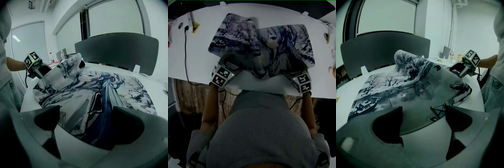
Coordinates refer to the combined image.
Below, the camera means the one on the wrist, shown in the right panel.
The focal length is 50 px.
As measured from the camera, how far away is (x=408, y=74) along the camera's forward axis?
19.2cm

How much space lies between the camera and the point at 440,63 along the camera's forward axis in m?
0.500

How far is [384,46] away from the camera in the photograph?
246 millimetres

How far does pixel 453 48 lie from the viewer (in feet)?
3.575

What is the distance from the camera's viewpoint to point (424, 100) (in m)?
0.125

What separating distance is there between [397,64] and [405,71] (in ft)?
0.180

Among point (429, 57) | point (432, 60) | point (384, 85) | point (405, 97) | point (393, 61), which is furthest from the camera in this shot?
point (429, 57)

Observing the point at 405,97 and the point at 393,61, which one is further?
the point at 393,61

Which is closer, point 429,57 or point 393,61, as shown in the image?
point 393,61

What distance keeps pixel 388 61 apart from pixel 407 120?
39.7 cm

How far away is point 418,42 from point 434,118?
555mm

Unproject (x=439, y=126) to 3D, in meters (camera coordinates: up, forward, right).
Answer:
(-0.083, 0.076, 0.036)

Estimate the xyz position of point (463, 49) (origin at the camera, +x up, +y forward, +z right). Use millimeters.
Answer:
(1027, 966, 1258)

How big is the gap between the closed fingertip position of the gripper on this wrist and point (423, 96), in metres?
0.028

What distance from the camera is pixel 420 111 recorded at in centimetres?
10.1

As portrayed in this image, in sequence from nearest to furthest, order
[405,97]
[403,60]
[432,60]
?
[405,97], [403,60], [432,60]

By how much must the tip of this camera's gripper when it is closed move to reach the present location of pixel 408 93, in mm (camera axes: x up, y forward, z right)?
(24, 29, -46)

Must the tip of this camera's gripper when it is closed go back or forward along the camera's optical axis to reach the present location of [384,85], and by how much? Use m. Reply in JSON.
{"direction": "forward", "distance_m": 0.049}

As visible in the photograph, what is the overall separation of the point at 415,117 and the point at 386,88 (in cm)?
12.7

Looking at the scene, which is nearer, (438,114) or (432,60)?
(438,114)

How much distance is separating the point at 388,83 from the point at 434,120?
183mm

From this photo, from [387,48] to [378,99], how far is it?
0.339m

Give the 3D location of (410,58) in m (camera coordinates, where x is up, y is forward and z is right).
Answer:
(0.092, 0.167, -0.035)

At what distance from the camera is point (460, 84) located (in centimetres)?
11.9

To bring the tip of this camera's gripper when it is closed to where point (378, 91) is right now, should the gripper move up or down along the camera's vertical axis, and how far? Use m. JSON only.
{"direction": "up", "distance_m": 0.026}

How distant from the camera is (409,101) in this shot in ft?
0.390

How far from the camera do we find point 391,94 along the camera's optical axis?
0.133m
